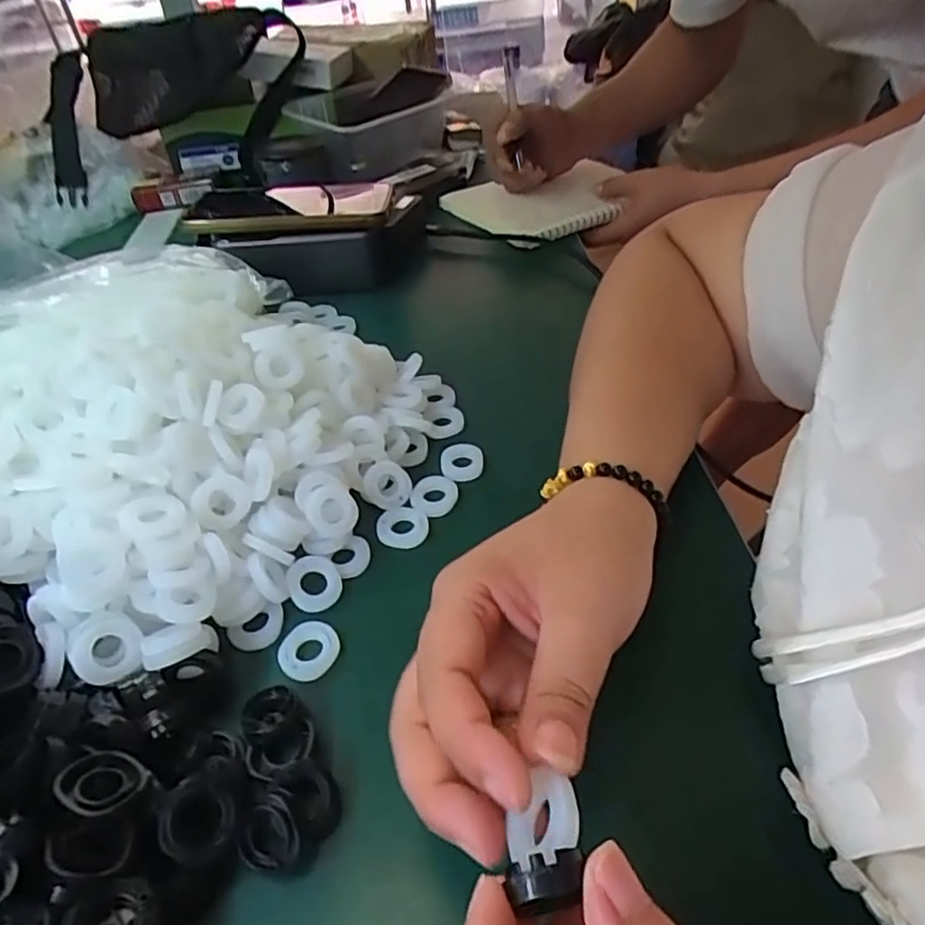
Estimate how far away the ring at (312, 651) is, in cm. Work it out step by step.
Edge pixels: (277, 651), (340, 650)
True size ≈ 2.9 cm
Apparent size = √((340 - 277)² + (651 - 650)²) = 63 px
Focal length ≈ 630 px
Distance = focal length × true size / apparent size = 630 × 2.9 / 63 = 29.0 cm
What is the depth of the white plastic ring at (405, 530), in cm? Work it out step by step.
Edge pixels: (375, 528), (429, 528)
True size ≈ 2.9 cm
Apparent size = 429 - 375 = 54 px
Distance = focal length × true size / apparent size = 630 × 2.9 / 54 = 33.8 cm
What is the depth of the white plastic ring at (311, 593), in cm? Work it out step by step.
Edge pixels: (314, 555), (314, 613)
True size ≈ 2.8 cm
Apparent size = 613 - 555 = 58 px
Distance = focal length × true size / apparent size = 630 × 2.8 / 58 = 30.4 cm
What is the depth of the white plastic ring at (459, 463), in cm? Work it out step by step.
Edge pixels: (440, 463), (484, 463)
True size ≈ 2.6 cm
Apparent size = 484 - 440 = 44 px
Distance = focal length × true size / apparent size = 630 × 2.6 / 44 = 37.2 cm
